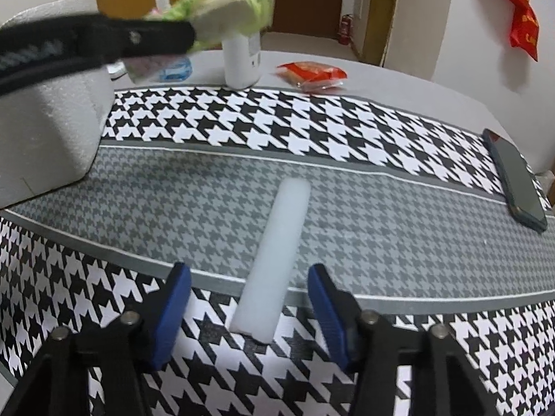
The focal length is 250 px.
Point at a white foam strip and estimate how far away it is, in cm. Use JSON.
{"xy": [265, 289], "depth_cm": 12.7}
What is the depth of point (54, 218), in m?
0.172
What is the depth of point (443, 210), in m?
0.165
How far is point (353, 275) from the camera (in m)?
0.139
